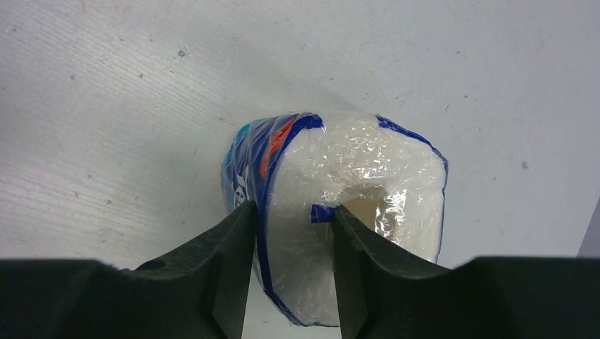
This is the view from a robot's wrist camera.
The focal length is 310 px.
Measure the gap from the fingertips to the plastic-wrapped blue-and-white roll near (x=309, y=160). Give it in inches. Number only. 1.2
